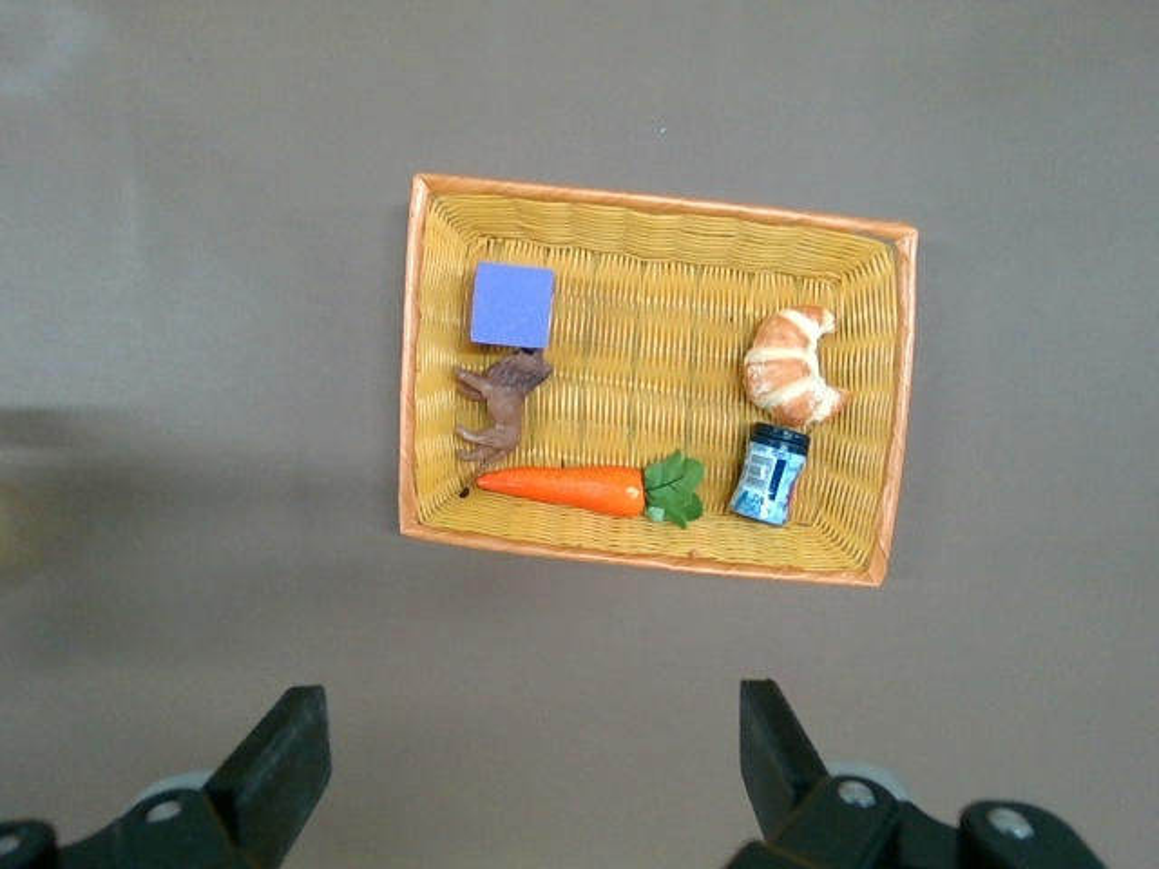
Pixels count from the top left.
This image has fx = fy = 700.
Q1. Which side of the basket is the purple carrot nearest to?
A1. The carrot is orange, not purple, and it lies nearest the side closest to the gripper.

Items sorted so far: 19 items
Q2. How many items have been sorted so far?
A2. 19 items

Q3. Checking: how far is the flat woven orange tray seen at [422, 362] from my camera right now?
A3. 54.9 centimetres

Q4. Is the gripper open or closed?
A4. Open

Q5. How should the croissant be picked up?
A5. Grip it gently around its thick middle so it isn't squashed.

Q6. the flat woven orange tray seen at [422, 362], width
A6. 39.6 centimetres

